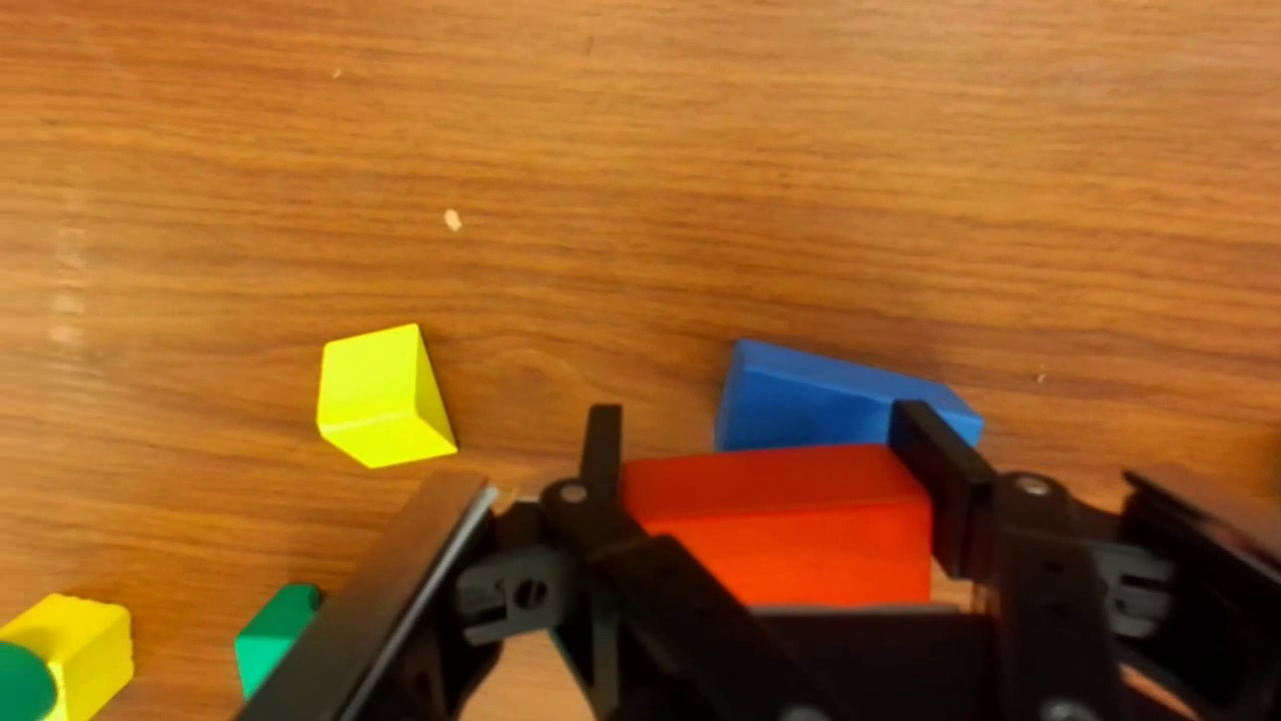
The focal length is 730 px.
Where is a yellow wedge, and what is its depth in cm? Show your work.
Position in the image: (378, 395)
Edges: (364, 334), (393, 464)
Size in pixels = sqrt((393 - 364)^2 + (464 - 334)^2) = 133 px
True size ≈ 4.0 cm
Depth = focal length * true size / size in pixels = 730 * 4.0 / 133 = 22.0 cm
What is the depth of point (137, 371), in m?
0.228
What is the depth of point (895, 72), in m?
0.191
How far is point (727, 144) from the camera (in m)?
0.200
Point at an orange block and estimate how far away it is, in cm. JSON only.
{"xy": [801, 552], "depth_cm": 14.7}
